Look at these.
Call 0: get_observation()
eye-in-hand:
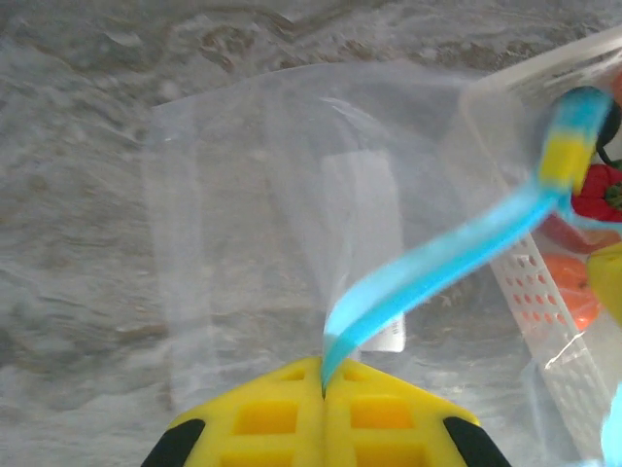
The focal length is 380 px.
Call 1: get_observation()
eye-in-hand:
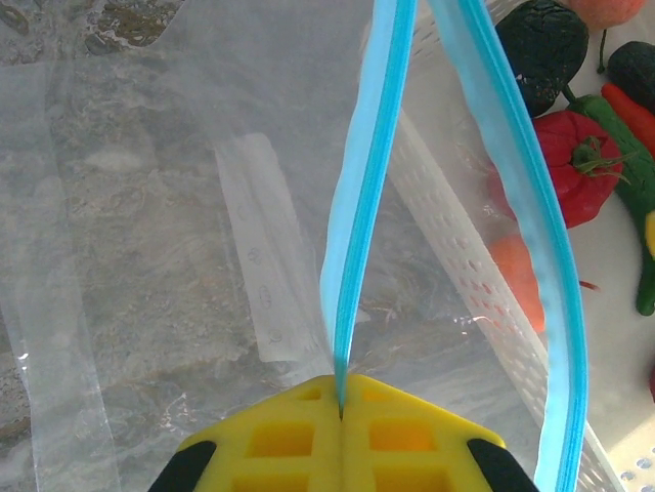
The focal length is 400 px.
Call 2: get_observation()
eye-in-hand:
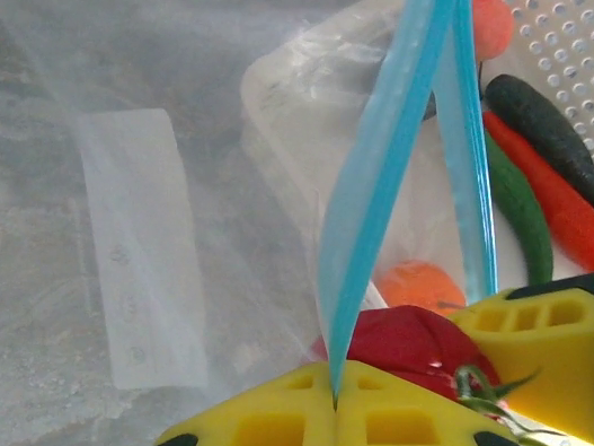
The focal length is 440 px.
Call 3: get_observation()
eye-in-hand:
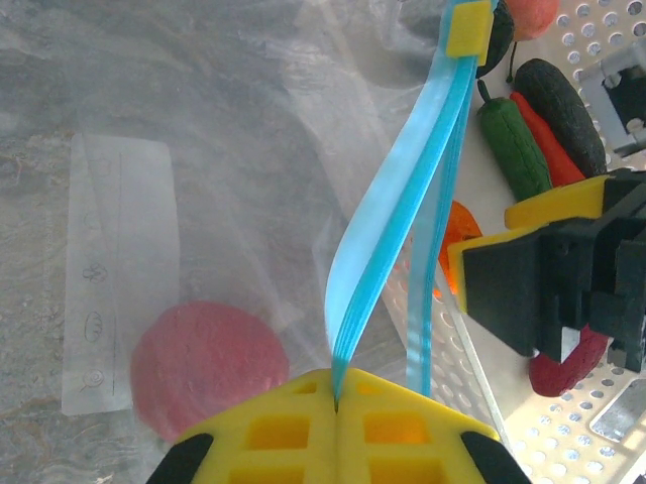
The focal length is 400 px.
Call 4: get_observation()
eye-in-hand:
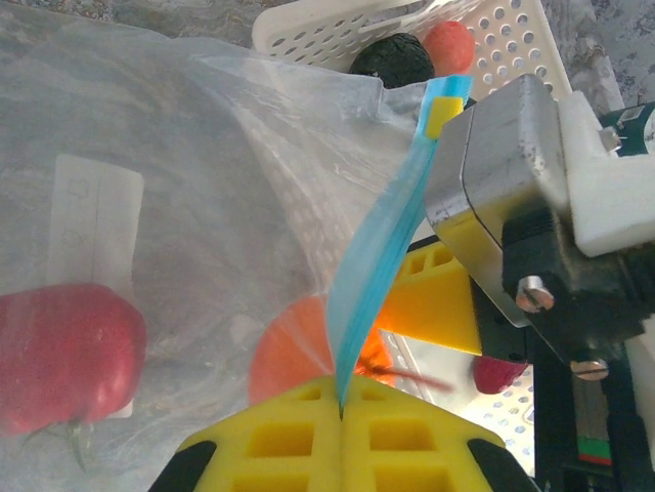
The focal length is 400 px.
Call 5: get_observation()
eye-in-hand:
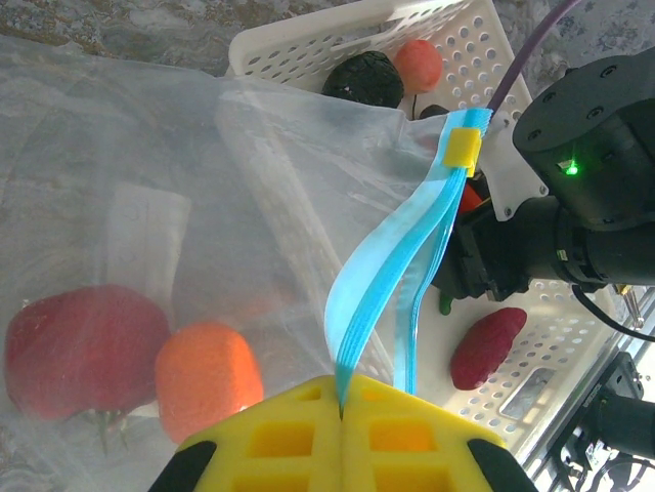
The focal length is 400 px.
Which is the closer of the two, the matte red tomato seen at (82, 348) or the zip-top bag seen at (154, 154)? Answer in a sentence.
Weighing the matte red tomato seen at (82, 348) against the zip-top bag seen at (154, 154) for camera distance, the nearer is the matte red tomato.
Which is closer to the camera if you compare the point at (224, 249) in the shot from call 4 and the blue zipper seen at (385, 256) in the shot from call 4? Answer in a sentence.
Comparing how far the point at (224, 249) in the shot from call 4 and the blue zipper seen at (385, 256) in the shot from call 4 are from the camera, the nearer is the blue zipper seen at (385, 256) in the shot from call 4.
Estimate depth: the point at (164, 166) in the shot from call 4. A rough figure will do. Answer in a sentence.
In camera coordinates, the point at (164, 166) in the shot from call 4 has a depth of 0.25 m.
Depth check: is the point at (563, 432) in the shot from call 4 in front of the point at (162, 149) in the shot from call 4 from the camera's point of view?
Yes.
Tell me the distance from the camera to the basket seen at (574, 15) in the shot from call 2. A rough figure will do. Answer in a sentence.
The basket seen at (574, 15) in the shot from call 2 is at a depth of 0.29 m.
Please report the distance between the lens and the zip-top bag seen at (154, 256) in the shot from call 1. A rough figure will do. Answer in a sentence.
The zip-top bag seen at (154, 256) in the shot from call 1 is at a depth of 0.25 m.
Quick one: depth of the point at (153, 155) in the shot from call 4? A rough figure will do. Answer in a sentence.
The distance from the camera to the point at (153, 155) in the shot from call 4 comes out to 0.25 m.
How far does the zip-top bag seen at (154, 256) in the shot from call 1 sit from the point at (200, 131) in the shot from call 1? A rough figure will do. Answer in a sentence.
The estimated distance from the zip-top bag seen at (154, 256) in the shot from call 1 to the point at (200, 131) in the shot from call 1 is 0.08 m.
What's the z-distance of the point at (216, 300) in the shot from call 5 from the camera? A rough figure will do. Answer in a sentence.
From where the picture was taken, the point at (216, 300) in the shot from call 5 is about 0.28 m away.
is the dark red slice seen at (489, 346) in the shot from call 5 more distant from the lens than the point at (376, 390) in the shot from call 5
Yes.
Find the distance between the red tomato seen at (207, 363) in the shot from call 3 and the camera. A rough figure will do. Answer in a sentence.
The range from the camera to the red tomato seen at (207, 363) in the shot from call 3 is 0.22 m.
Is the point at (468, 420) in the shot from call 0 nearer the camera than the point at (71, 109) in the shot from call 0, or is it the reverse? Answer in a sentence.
Of the two, the point at (468, 420) in the shot from call 0 and the point at (71, 109) in the shot from call 0, the one nearest the camera is the point at (468, 420) in the shot from call 0.
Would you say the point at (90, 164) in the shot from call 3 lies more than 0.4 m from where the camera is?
No.
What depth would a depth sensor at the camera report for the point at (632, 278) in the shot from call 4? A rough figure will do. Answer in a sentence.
The camera sees the point at (632, 278) in the shot from call 4 at a depth of 0.06 m.
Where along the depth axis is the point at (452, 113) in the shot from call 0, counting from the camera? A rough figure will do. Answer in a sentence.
Along the camera's viewing axis, the point at (452, 113) in the shot from call 0 is 0.36 m out.
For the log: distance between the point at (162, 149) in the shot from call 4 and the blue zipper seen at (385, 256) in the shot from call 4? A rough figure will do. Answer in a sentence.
distance from the point at (162, 149) in the shot from call 4 to the blue zipper seen at (385, 256) in the shot from call 4 is roughly 0.21 m
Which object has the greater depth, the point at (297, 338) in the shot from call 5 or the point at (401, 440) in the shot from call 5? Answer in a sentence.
Of the point at (297, 338) in the shot from call 5 and the point at (401, 440) in the shot from call 5, the one farther from the camera is the point at (297, 338) in the shot from call 5.
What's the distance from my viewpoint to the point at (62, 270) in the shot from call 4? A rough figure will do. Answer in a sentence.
The point at (62, 270) in the shot from call 4 sits 0.22 m from the camera.
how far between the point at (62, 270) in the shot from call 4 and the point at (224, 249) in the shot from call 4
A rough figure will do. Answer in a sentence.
Between the point at (62, 270) in the shot from call 4 and the point at (224, 249) in the shot from call 4, the distance is 0.09 m.
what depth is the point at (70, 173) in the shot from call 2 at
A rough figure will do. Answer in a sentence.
The distance between the lens and the point at (70, 173) in the shot from call 2 is 0.26 m.
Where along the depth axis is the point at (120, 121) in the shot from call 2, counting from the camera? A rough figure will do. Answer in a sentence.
Measured from the camera, the point at (120, 121) in the shot from call 2 is 0.27 m away.
